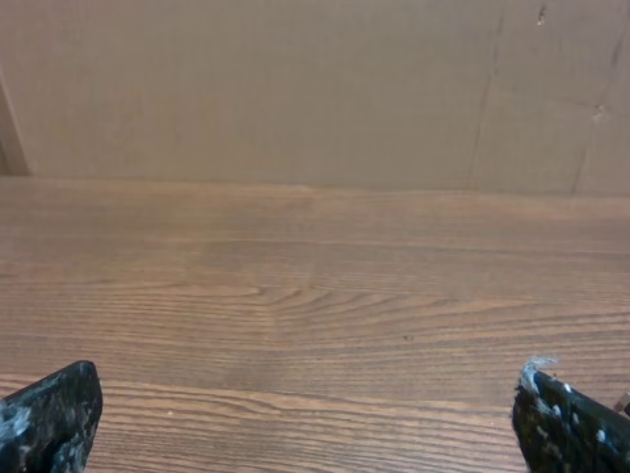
Depth-wise, which is further back, pixel (502, 247) or the brown cardboard wall near (288, 92)?
the brown cardboard wall near (288, 92)

Tell me which of pixel (533, 237) and pixel (366, 105) sits nearer to the lens.
pixel (533, 237)

Quick one: pixel (82, 188) nearer the lens than pixel (372, 359)? (yes/no)
no

How far apart, point to point, are the brown cardboard wall near (288, 92) and pixel (82, 188)? Measure in cm.
~33.3cm

What distance separates pixel (347, 183) from the camera? Measure in cm.
~62.5cm

Depth of pixel (104, 415) from the viewer? Measure in cm.
~28.4cm

